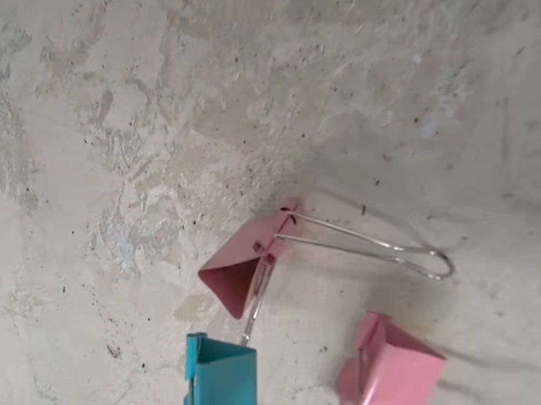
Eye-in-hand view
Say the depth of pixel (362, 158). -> 6.3 in
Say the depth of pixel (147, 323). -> 8.9 in
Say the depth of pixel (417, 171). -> 5.9 in
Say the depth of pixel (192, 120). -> 7.8 in
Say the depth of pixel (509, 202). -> 5.5 in
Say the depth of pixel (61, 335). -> 10.8 in
